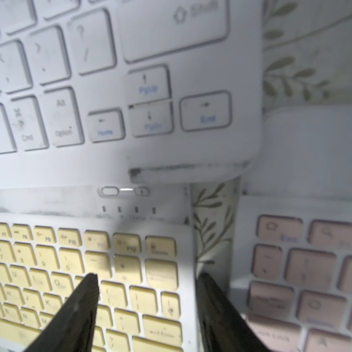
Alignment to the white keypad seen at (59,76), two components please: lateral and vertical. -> Approximately 3.5 cm to the left and 8.5 cm up.
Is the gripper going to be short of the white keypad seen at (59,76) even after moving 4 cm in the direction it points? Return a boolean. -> false
